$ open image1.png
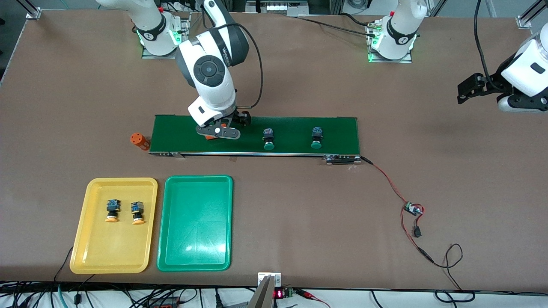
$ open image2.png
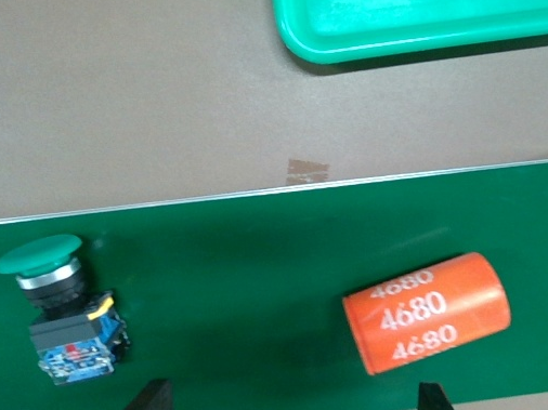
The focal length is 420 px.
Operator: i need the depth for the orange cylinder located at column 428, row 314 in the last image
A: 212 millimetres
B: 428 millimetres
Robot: A
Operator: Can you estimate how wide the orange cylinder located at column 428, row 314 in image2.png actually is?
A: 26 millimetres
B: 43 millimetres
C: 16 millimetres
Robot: B
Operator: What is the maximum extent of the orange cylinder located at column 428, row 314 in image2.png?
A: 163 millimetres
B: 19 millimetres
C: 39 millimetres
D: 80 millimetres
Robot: D
